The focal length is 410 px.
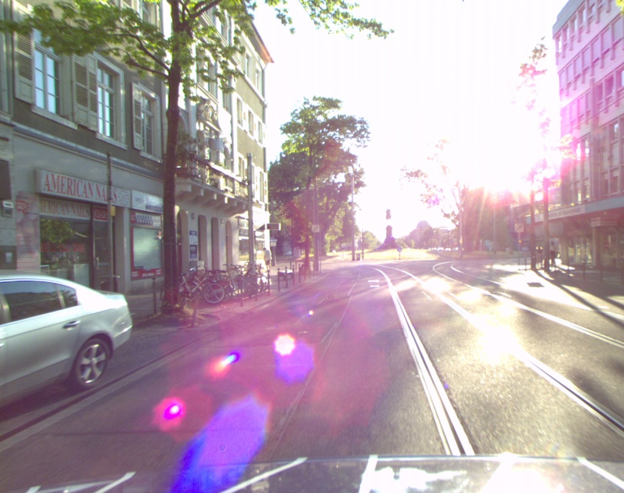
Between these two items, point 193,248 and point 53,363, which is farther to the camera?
point 193,248

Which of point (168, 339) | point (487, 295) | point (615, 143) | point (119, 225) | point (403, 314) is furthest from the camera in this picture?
point (615, 143)

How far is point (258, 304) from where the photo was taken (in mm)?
13441

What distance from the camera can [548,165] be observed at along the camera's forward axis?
76.8 feet

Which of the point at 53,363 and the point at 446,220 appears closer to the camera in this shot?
the point at 53,363

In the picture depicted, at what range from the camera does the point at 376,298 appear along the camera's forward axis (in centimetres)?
1240

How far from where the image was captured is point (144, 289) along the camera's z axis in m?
16.0

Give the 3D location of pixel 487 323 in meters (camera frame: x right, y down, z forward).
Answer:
(3.57, 1.54, 7.65)

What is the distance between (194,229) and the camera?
2011cm

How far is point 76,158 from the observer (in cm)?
1288

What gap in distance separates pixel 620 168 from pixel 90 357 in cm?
2812

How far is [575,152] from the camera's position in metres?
27.6

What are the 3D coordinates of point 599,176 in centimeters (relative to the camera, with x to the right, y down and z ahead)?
(1910, -466, 2412)

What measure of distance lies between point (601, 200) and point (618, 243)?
432 centimetres

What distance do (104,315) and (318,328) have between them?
435cm

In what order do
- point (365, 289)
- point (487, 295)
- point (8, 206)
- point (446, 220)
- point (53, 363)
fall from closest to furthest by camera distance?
point (53, 363) < point (8, 206) < point (487, 295) < point (365, 289) < point (446, 220)

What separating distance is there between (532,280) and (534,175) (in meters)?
12.4

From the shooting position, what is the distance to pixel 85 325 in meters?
5.32

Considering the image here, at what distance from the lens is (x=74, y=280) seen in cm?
1522

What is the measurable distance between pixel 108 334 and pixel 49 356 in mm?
957

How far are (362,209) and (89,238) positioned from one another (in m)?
59.1

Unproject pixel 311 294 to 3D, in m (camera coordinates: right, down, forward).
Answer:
(0.14, 1.88, 16.14)

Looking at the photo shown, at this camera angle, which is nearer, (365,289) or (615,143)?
(365,289)
